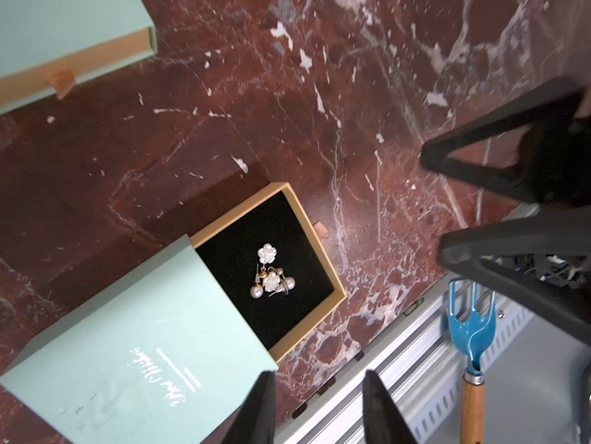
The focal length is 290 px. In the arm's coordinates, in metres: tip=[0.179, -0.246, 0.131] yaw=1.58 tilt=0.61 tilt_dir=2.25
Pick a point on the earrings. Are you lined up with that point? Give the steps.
Earrings: pixel (271, 274)
Spot straight below the gripper: (242, 293)
Gap right in the picture ≈ 0.018 m
Gap up in the picture ≈ 0.011 m
Picture right, in the arm's axes = (cos(yaw), sin(yaw)) = (cos(1.58), sin(1.58)) = (-0.009, 1.000)
Picture up, in the arm's axes = (-sin(yaw), cos(yaw)) = (-1.000, -0.009)
Move = gap right × picture right + gap up × picture up = 0.018 × (-0.009, 1.000) + 0.011 × (-1.000, -0.009) = (-0.011, 0.018) m
Target = tip + move = (0.179, -0.246) + (-0.011, 0.018) = (0.168, -0.228) m
Length of the move = √((-0.011)² + 0.018²) = 0.021 m
Lined up (within 0.02 m)? 0.021 ≥ 0.02, so no
